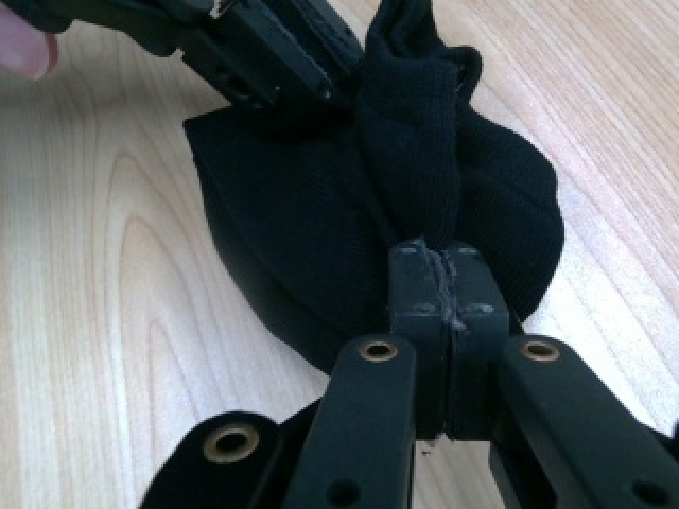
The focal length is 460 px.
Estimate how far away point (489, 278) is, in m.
0.082
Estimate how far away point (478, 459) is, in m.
0.106
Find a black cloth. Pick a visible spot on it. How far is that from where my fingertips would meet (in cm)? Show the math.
Where the fingertips would meet: pixel (430, 281), depth ≈ 11.2 cm
Black cloth: pixel (414, 172), depth ≈ 9.3 cm
Ahead = object depth - fingertip depth = 9.3 - 11.2 = -1.9 cm
Right of the fingertips ≈ -0.5 cm
Down from the fingertips ≈ -2.3 cm
Straight-line distance = sqrt(ahead^2 + right^2 + down^2) = sqrt((-1.9)^2 + (-0.5)^2 + (-2.3)^2) = 3.0 cm
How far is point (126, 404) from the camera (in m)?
0.127
